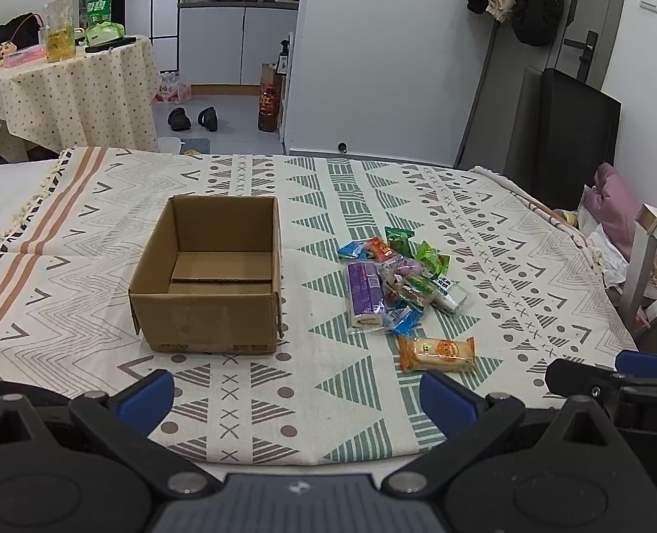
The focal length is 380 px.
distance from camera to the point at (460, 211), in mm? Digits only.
760

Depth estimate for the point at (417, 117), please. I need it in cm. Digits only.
177.6

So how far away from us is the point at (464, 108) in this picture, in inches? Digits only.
68.7

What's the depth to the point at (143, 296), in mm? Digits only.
332

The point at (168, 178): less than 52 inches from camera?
yep

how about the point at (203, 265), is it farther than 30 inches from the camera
nope

